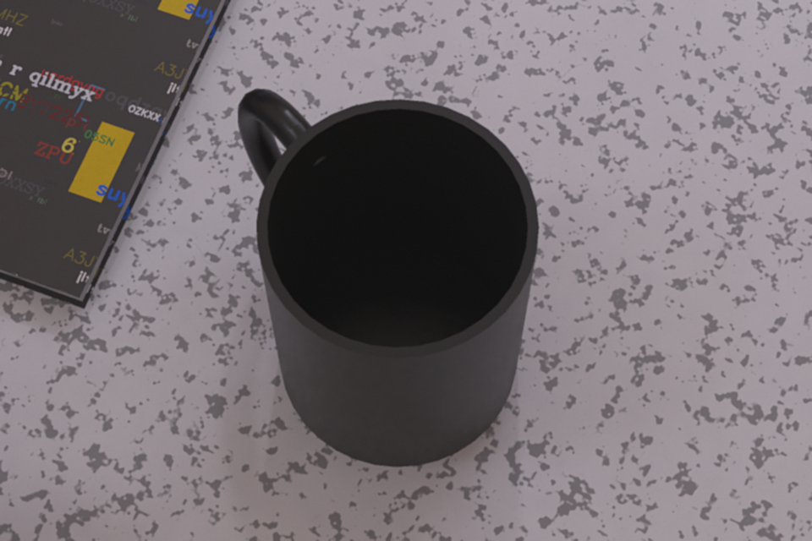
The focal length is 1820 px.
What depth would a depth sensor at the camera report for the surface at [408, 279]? 59.4cm
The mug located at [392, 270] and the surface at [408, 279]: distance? 0.6cm
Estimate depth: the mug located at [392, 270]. 59.5cm
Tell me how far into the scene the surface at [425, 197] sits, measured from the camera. 55.9cm
